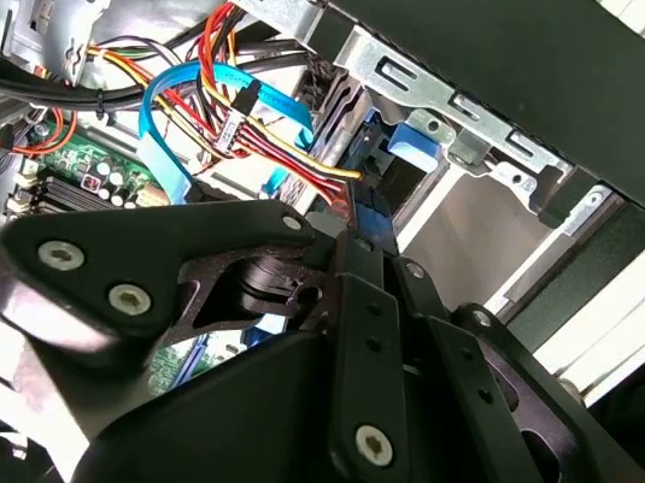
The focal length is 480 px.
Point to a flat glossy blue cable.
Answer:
(156, 154)

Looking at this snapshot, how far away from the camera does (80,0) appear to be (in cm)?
22.4

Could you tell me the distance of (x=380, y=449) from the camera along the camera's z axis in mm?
65

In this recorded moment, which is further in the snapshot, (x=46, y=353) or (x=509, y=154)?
(x=509, y=154)

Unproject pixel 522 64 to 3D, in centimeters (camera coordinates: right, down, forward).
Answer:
(5.5, -4.9, 13.1)

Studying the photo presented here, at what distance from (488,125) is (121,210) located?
0.355 ft

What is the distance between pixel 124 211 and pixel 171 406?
0.039m

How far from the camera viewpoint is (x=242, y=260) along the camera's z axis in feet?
0.349

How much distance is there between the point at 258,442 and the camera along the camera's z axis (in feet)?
0.215

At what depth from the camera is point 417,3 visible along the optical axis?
124 mm

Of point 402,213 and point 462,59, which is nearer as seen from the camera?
point 462,59

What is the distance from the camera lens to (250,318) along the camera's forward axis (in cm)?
10.9

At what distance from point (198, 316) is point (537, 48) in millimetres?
113

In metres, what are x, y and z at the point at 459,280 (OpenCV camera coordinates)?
(0.071, 0.020, 0.245)

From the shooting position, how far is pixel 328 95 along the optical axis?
0.836ft

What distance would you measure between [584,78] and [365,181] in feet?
0.231

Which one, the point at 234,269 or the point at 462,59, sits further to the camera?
the point at 462,59

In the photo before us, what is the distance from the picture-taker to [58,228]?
0.249 ft
